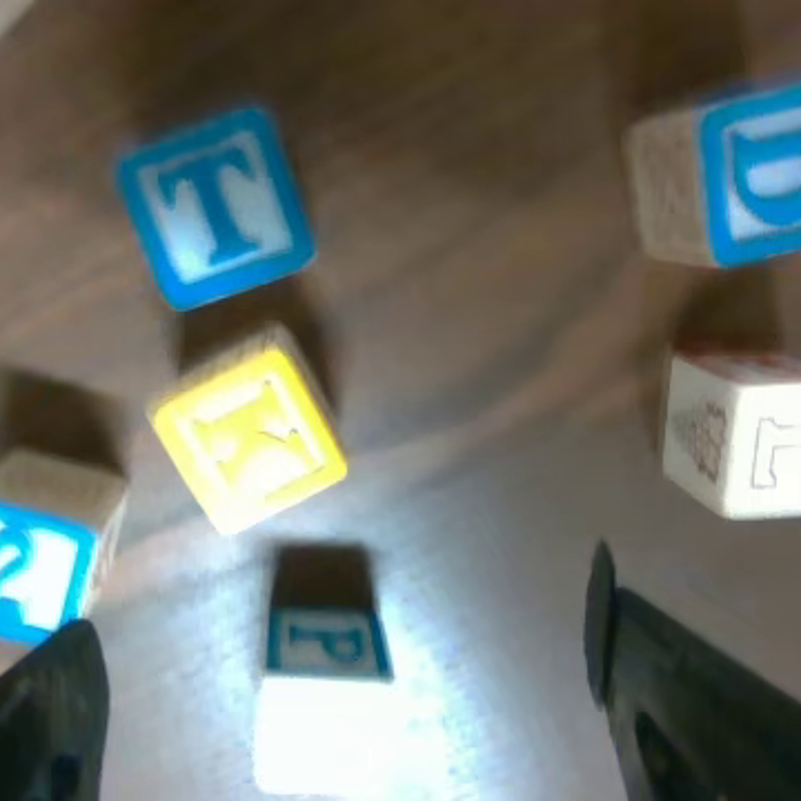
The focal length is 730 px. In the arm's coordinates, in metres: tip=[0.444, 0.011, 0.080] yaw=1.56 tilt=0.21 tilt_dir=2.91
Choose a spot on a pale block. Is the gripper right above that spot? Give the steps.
Pale block: pixel (768, 412)
Going straight down, the gripper lands at: (316, 506)
Offset right in the picture ≈ 0.094 m
Offset up in the picture ≈ 0.020 m
Picture right, in the arm's axes = (cos(yaw), sin(yaw)) = (cos(1.56), sin(1.56)) = (0.011, 1.000)
Picture up, in the arm's axes = (-sin(yaw), cos(yaw)) = (-1.000, 0.011)
Move = offset right · picture right + offset up · picture up = 0.094 · (0.011, 1.000) + 0.020 · (-1.000, 0.011) = (-0.019, 0.094) m
New position = tip + move = (0.444, 0.011) + (-0.019, 0.094) = (0.425, 0.105) m
Distance to move = √((-0.019)² + 0.094²) = 0.096 m
Lined up (within 0.02 m)? 0.096 ≥ 0.02, so no
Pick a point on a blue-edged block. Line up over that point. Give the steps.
Blue-edged block: pixel (16, 552)
Going straight down, the gripper lands at: (316, 506)
Offset right in the picture ≈ -0.062 m
Offset up in the picture ≈ -0.010 m
Picture right, in the arm's axes = (cos(yaw), sin(yaw)) = (cos(1.56), sin(1.56)) = (0.011, 1.000)
Picture up, in the arm's axes = (-sin(yaw), cos(yaw)) = (-1.000, 0.011)
Move = offset right · picture right + offset up · picture up = -0.062 · (0.011, 1.000) + (-0.010) · (-1.000, 0.011) = (0.009, -0.062) m
New position = tip + move = (0.444, 0.011) + (0.009, -0.062) = (0.453, -0.051) m
Distance to move = √(0.009² + (-0.062)²) = 0.063 m
Already lined up (within 0.02 m)? 0.063 ≥ 0.02, so no
